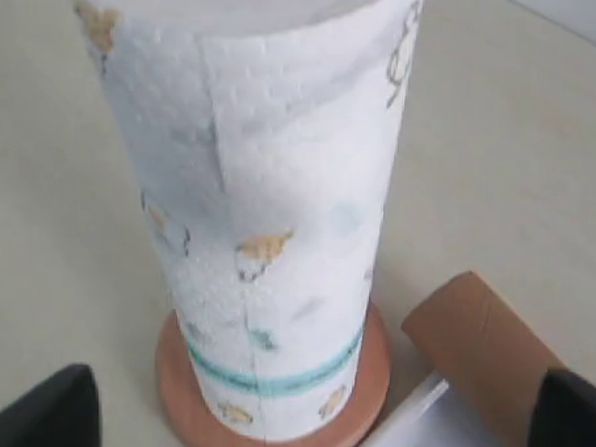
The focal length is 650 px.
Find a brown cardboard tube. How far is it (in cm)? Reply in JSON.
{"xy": [471, 335], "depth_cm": 31.2}
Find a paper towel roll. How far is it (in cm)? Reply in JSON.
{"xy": [255, 101], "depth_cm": 12.8}
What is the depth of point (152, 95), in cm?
13.1
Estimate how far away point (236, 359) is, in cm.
23.7
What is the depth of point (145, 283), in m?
0.395
